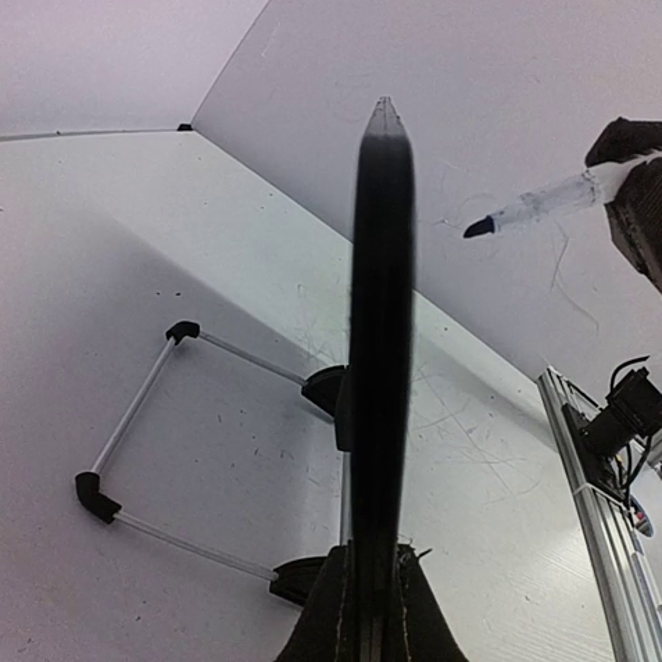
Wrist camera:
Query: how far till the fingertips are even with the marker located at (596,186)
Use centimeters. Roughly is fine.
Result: 5 cm.
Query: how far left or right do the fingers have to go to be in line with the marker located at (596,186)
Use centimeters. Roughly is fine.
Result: 6 cm to the right.
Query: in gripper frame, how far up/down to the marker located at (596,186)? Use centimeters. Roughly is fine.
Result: 7 cm up.
